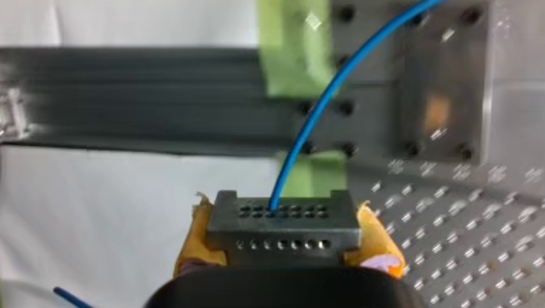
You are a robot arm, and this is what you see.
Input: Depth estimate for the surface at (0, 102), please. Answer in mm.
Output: 421
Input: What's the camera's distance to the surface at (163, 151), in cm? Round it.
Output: 37
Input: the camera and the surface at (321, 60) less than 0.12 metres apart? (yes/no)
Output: No.
